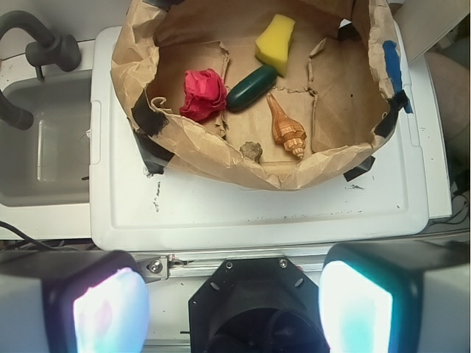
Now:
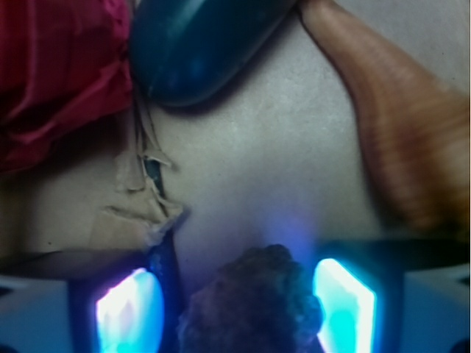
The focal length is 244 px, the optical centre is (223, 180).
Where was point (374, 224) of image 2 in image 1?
[274, 143]
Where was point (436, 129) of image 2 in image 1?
[281, 120]
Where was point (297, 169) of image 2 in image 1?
[259, 129]
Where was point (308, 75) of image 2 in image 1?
[263, 111]
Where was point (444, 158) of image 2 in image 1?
[281, 124]
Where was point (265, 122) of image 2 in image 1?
[253, 119]
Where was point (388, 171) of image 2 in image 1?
[274, 129]
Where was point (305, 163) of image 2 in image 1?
[260, 128]
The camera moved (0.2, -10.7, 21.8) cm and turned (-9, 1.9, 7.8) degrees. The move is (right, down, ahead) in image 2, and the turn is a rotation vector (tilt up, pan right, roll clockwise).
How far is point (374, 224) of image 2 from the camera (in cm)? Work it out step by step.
Match in image 1: (274, 143)
Lens distortion: small
Without the rotation = (274, 143) rotated by (9, -1.9, -7.8) degrees = (259, 97)
Shift in y = 97 − 224 = -127 px
Pixels from centre = 97 − 180 = -83 px
Depth = (focal length × move down − pixels from centre × move ahead) / shift = (244 × (-10.7) − (-83) × 21.8) / (-127) = (-2610.8 − (-1809.4)) / (-127) = -801.4 / (-127) = 6.3 cm
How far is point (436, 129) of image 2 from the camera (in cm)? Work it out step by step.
Match in image 1: (281, 120)
Lens distortion: too large to triangulate
Depth ≈ 4.3 cm
